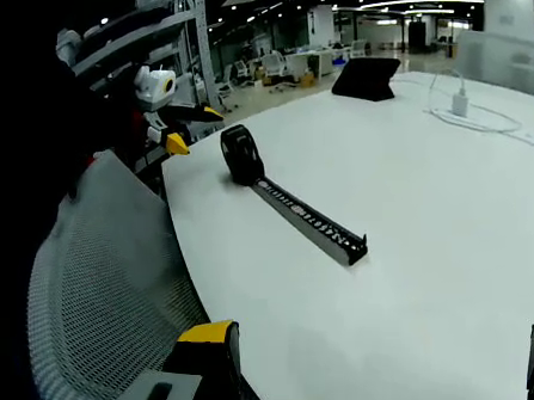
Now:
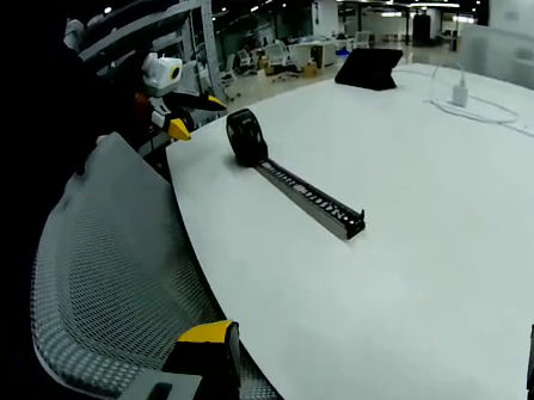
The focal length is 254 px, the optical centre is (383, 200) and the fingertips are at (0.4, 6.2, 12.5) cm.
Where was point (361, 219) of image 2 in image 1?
[363, 244]
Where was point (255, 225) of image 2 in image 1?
[252, 249]
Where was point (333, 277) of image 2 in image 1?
[335, 306]
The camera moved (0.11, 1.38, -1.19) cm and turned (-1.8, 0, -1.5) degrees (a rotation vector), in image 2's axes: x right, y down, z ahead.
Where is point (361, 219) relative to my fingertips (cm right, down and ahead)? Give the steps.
In image 1: (363, 244)
Lens distortion: small
Corrected for the turn = (363, 244) rotated by (1.8, 0, 1.5) degrees = (362, 235)
Shift in y = 235 - 219 = 16 px
Pixels from centre = 235 - 200 = 35 px
Depth = (focal length * move down - pixels from centre * move ahead) / shift = (254 * 1.38 - 35 * (-1.19)) / 16 = (350.52 - (-41.65)) / 16 = 392.17 / 16 = 24.5 cm
Right of the camera = (x - centre x) * depth / focal length = (361 - 383) * 24.5 / 254 = -2.1 cm
Down from the camera = (y - centre y) * depth / focal length = (219 - 200) * 24.5 / 254 = 1.8 cm
Offset = (right, down, depth) - fingertips = (-2.1, 1.8, 24.5) - (0.4, 6.2, 12.5) = (-2.5, -4.4, 12.0) cm
Would closing now pinch that exact spot? no
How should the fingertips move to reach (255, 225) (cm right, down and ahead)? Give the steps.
In image 1: (252, 249)
Lens distortion: too large to triangulate
Depth by eye ~ 26.0 cm
Right of the camera ~ -14.6 cm
Down from the camera ~ 2.8 cm
Offset = (right, down, depth) - fingertips = (-14.6, 2.8, 26.0) - (0.4, 6.2, 12.5) = (-15.0, -3.4, 13.5) cm
Would closing now pinch that exact spot? no
